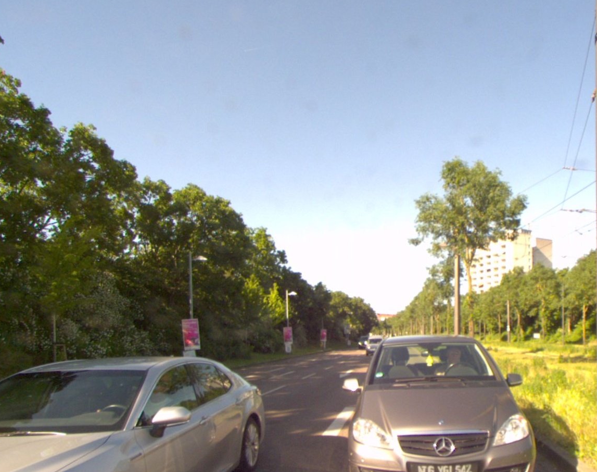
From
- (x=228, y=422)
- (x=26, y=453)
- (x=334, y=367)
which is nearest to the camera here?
(x=26, y=453)

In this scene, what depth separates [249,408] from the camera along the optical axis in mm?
5723

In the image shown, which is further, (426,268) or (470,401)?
(426,268)

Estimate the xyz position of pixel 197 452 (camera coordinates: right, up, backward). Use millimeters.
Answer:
(-897, -1922, -4173)

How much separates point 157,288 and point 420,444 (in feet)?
97.3

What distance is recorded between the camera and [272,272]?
5900 cm

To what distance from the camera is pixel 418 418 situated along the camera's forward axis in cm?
407

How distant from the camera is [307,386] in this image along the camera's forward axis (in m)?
16.6

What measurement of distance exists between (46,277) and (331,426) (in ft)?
53.4

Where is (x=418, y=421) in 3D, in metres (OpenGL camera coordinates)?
(1.10, -1.68, -4.02)

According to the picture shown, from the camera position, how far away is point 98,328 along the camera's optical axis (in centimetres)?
2520

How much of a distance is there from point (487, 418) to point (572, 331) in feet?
243

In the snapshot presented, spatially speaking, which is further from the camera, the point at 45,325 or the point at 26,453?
the point at 45,325

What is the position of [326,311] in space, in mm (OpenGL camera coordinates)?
(3965, -9796, -62373)

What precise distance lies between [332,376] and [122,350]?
10.1 meters

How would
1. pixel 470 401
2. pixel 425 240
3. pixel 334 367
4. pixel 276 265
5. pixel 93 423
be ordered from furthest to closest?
pixel 276 265 > pixel 334 367 > pixel 425 240 > pixel 93 423 > pixel 470 401

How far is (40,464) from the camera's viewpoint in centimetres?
319

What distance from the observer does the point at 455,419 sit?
397 centimetres

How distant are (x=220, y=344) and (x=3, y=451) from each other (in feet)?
106

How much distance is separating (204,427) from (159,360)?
25714mm

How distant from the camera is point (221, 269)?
1510 inches

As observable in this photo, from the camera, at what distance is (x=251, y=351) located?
37.7 m

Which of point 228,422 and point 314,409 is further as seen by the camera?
point 314,409
